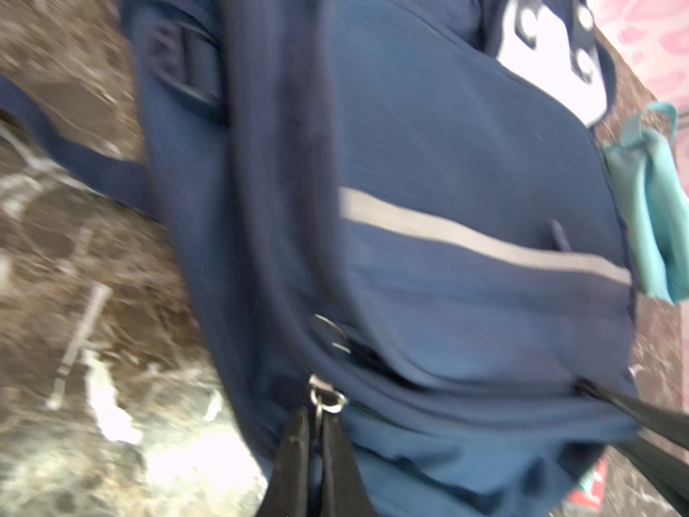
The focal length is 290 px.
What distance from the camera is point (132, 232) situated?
5.51 inches

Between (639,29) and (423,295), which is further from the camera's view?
(639,29)

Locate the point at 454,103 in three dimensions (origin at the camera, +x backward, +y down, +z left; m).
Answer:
(-0.137, -0.065, -0.048)

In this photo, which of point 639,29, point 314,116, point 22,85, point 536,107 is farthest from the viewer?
point 639,29

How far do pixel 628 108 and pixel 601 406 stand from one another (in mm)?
600

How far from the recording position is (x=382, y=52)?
0.114 metres

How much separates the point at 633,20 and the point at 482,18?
0.538 meters

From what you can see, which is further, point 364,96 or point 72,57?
point 72,57

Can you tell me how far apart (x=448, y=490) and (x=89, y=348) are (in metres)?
0.169

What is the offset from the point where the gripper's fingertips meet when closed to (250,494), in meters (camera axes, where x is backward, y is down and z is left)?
(-0.071, 0.079, 0.044)

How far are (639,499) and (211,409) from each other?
597mm

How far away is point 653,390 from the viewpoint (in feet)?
1.613

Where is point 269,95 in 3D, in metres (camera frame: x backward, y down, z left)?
(-0.090, -0.048, 0.024)

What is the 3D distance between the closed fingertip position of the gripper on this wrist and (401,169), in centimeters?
8.8

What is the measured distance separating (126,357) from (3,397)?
1.86 inches

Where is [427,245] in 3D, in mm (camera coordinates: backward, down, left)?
(-102, -4, -27)

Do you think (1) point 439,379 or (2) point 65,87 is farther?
(2) point 65,87

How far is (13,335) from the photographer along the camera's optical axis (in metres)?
0.113

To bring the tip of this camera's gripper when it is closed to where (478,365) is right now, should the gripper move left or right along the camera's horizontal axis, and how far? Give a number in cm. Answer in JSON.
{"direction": "right", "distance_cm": 5.5}

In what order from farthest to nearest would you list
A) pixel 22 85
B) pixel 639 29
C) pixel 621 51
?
pixel 621 51
pixel 639 29
pixel 22 85

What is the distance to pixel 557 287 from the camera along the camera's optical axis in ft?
0.457

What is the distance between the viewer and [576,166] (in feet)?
0.674

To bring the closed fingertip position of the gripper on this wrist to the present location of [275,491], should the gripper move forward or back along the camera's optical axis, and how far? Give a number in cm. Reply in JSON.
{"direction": "back", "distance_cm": 3.3}

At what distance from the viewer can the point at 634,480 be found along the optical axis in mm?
438

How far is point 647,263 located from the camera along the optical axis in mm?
456

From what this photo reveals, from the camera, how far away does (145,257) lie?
14.3 cm

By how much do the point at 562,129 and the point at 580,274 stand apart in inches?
3.86
